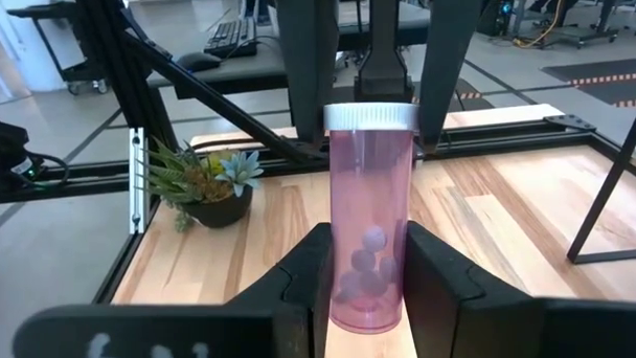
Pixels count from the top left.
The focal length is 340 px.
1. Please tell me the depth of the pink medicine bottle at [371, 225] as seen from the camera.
91 mm
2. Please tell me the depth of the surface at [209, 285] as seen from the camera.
391 mm
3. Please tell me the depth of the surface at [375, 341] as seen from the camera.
319 mm
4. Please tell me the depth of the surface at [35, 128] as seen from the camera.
3043 mm
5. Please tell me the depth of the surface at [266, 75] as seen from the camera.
886 mm
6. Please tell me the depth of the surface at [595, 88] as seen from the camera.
2757 mm
